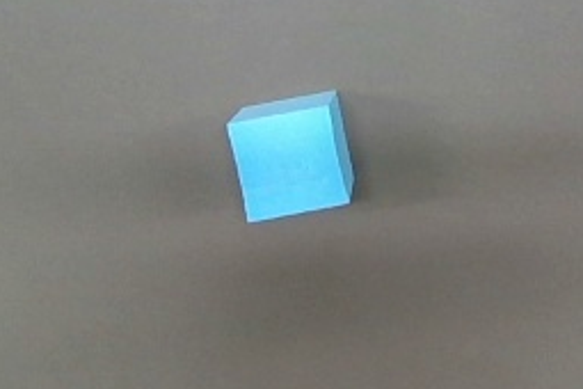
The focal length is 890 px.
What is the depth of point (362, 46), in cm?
56.1
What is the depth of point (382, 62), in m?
0.563
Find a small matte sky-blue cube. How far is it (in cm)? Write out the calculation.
Position in the image: (289, 145)
Endpoints: (280, 102), (302, 212)
Span in pixels = sqrt((302 - 280)^2 + (212 - 102)^2) = 112 px
Physical span: about 6.6 cm
Distance from the camera = focal length * physical span / span in pixels = 890 * 6.6 / 112 = 52.4 cm
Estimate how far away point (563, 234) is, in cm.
58.0
